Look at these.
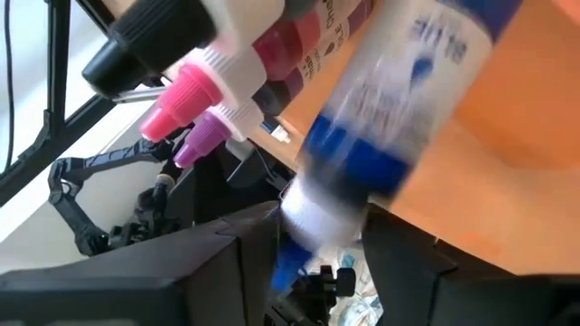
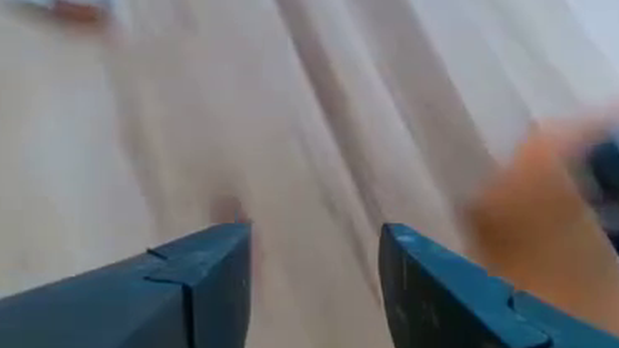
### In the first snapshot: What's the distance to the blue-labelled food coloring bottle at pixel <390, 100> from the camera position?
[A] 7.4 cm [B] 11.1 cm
A

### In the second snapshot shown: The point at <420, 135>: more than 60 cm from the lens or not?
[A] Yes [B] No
B

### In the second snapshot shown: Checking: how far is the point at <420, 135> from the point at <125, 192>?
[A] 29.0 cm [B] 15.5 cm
B

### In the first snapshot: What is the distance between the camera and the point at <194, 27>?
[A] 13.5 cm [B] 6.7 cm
B

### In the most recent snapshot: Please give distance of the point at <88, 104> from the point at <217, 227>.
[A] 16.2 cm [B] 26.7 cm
A

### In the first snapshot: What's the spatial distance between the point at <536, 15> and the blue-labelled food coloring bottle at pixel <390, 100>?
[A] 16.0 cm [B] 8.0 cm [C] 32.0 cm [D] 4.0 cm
B

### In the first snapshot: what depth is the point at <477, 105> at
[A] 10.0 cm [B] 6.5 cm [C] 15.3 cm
C

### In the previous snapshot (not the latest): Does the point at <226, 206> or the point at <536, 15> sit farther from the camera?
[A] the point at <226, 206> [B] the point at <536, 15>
A

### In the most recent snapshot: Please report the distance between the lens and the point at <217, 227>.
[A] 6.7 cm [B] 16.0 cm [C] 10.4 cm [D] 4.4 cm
C

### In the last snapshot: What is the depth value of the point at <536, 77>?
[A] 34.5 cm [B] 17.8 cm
A

